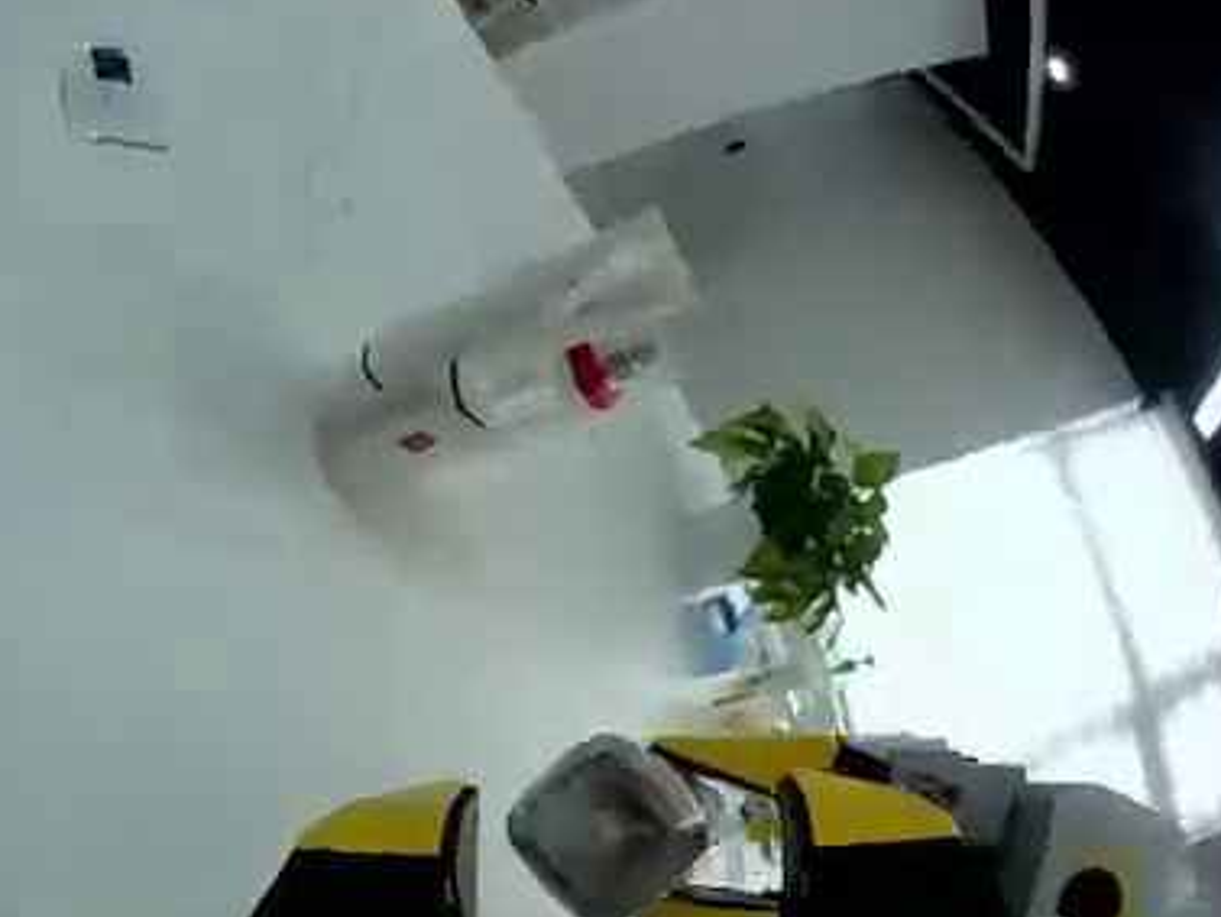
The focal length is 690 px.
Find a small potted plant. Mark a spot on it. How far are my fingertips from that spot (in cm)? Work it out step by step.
Where the fingertips would meet: pixel (606, 738), depth ≈ 12.4 cm
Small potted plant: pixel (808, 487), depth ≈ 103.9 cm
Ahead = object depth - fingertip depth = 103.9 - 12.4 = 91.5 cm
Right of the fingertips ≈ 29.5 cm
Down from the fingertips ≈ -3.0 cm
Straight-line distance = √(ahead² + right² + down²) = √(91.5² + 29.5² + (-3.0)²) = 96.2 cm
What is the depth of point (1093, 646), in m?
1.983
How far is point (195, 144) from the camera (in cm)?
25.8
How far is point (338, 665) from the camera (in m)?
0.273
